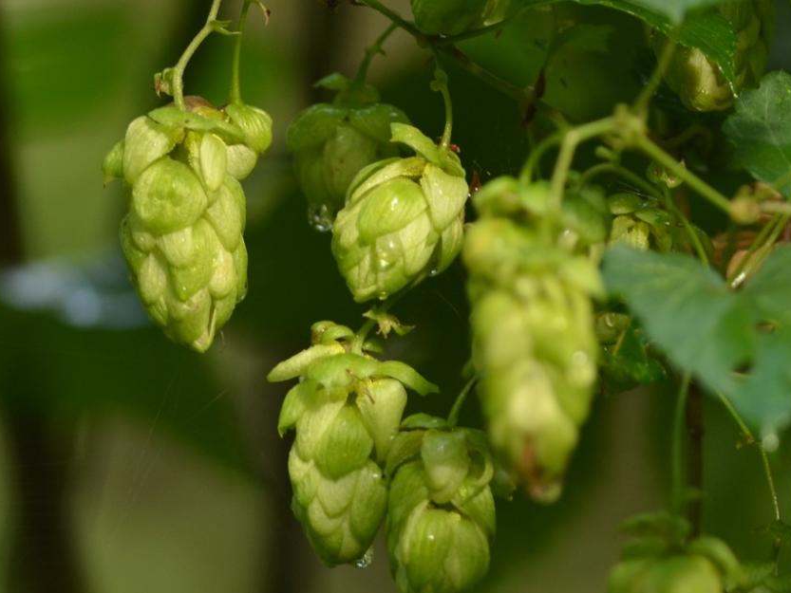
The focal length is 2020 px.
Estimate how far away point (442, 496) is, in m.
0.294
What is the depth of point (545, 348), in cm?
22.9
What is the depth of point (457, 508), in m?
0.296
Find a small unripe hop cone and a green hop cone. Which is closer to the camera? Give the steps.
Small unripe hop cone: pixel (188, 212), depth ≈ 29.1 cm
Green hop cone: pixel (530, 333), depth ≈ 23.0 cm
Comparison: 23.0 < 29.1
Closer to the camera: green hop cone
